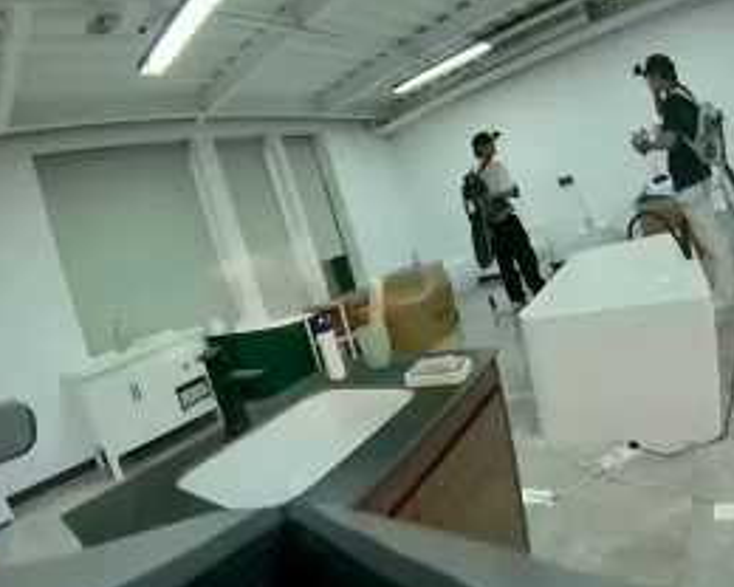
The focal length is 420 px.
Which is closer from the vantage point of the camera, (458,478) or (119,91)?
(458,478)

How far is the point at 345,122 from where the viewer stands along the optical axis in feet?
17.332

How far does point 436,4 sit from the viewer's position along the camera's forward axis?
10.917 feet

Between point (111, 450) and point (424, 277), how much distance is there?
9.076ft

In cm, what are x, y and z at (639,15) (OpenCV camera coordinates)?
(274.8, -265.3, 350.0)

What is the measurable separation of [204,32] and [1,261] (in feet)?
7.114

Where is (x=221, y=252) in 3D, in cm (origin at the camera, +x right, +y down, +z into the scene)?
(-134.5, -38.9, 378.7)

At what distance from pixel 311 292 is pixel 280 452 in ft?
12.550

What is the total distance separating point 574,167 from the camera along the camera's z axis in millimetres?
4474

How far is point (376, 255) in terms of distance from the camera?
5268 mm

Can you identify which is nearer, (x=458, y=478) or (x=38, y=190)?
(x=458, y=478)

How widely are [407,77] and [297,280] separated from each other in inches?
98.44

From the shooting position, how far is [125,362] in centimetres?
247.5

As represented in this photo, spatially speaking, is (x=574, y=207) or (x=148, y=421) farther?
(x=574, y=207)

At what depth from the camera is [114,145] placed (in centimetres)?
304.0

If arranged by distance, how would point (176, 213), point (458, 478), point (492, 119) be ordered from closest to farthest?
point (458, 478) < point (176, 213) < point (492, 119)

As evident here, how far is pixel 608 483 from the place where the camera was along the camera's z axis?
1347 mm

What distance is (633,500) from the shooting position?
1220 millimetres

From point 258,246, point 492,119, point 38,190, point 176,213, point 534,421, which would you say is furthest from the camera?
point 492,119

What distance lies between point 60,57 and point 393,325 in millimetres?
3123

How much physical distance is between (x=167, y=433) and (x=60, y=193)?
6.692 feet

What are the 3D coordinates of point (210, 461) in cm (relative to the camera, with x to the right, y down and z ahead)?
(-27.8, 30.9, 70.6)

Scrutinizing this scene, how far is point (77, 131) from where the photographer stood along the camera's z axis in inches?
109.00
